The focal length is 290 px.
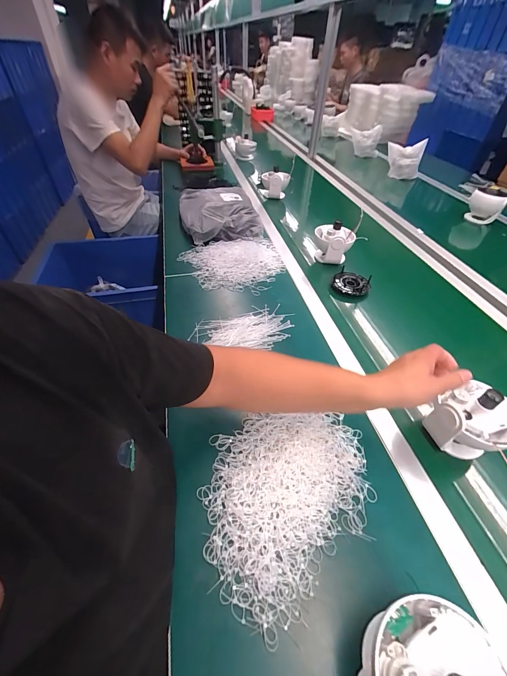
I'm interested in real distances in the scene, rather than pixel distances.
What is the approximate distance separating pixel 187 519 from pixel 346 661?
22.6 centimetres

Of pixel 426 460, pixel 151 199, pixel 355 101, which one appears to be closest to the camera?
pixel 426 460

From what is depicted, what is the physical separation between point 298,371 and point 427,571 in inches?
11.12

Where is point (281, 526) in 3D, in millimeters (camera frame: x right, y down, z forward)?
(36, 241, 366)

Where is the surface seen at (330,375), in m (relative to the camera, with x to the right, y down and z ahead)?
(0.101, 0.050, 0.378)

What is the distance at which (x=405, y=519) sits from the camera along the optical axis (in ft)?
1.26

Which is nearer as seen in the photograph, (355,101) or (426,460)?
(426,460)

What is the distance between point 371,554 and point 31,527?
378 millimetres

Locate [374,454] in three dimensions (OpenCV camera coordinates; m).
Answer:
(0.192, 0.185, 0.452)

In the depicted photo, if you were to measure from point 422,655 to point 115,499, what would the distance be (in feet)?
1.00

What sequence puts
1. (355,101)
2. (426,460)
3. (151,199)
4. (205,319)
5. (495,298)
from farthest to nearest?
(355,101) > (151,199) > (495,298) > (205,319) > (426,460)

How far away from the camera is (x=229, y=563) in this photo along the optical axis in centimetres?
35.0

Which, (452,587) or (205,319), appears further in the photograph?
(205,319)

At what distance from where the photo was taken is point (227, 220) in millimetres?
893

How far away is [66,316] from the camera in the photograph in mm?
225

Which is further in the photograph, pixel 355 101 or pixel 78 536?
pixel 355 101

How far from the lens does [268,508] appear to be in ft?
1.24

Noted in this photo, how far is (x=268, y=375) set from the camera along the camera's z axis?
381 millimetres

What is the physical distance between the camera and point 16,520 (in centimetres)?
17.0

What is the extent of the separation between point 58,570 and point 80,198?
63.26 inches

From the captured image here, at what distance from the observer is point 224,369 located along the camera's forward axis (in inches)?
15.18

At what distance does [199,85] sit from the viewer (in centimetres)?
133.7

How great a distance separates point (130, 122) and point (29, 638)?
157.3cm
